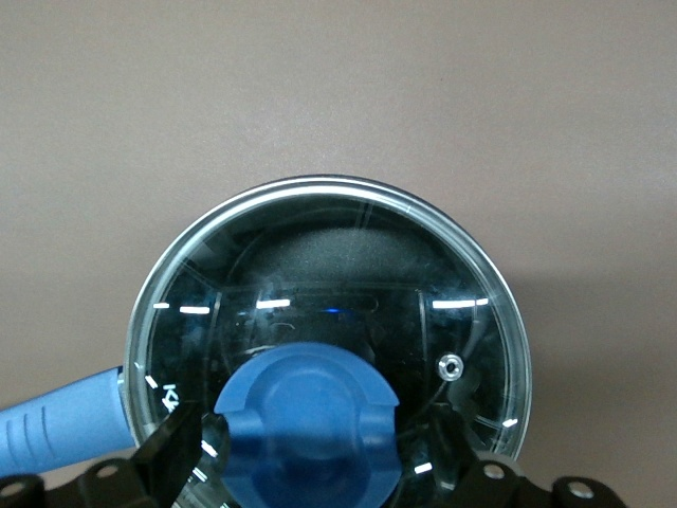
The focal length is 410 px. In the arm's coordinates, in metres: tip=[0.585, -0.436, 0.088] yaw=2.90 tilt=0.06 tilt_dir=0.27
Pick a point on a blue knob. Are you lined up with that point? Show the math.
Blue knob: pixel (307, 413)
Spot straight below the gripper: (316, 413)
Error right in the image ≈ 0.002 m
Error up in the image ≈ 0.018 m
Image right, in the arm's axes = (cos(yaw), sin(yaw)) = (cos(2.90), sin(2.90)) = (-0.971, 0.239)
Image up, in the arm's axes = (-sin(yaw), cos(yaw)) = (-0.239, -0.971)
Move = error right × image right + error up × image up = 0.002 × (-0.971, 0.239) + 0.018 × (-0.239, -0.971) = (-0.006, -0.017) m
Target = tip + move = (0.585, -0.436) + (-0.006, -0.017) = (0.579, -0.453) m
Distance to move = √((-0.006)² + (-0.017)²) = 0.018 m
Lined up (within 0.02 m)? 0.018 < 0.02, so yes
